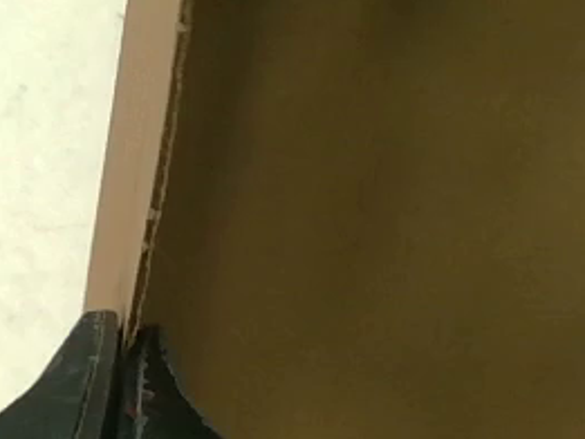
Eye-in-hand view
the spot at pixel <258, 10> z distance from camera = 17.8 centimetres
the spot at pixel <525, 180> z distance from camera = 19.2 centimetres
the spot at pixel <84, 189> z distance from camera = 33.4 centimetres
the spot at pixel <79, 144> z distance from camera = 33.4 centimetres
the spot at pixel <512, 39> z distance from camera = 19.0 centimetres
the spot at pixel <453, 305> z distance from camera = 19.2 centimetres
